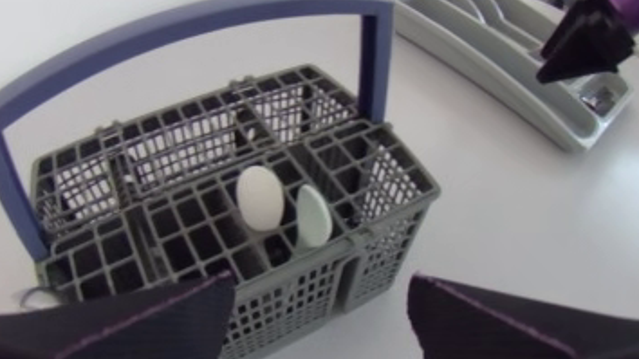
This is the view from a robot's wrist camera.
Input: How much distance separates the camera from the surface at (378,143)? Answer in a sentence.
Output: Looking through the camera, the surface at (378,143) is about 25.3 centimeters away.
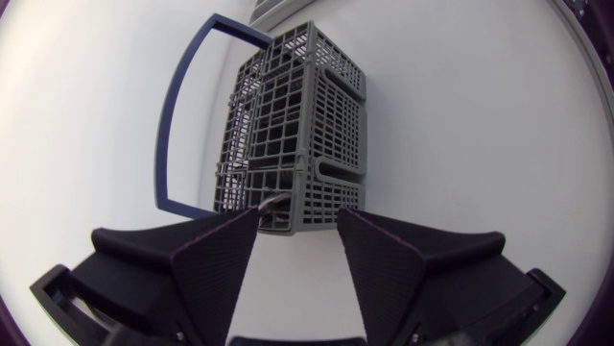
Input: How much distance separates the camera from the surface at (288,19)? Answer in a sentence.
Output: Looking through the camera, the surface at (288,19) is about 48.1 centimeters away.
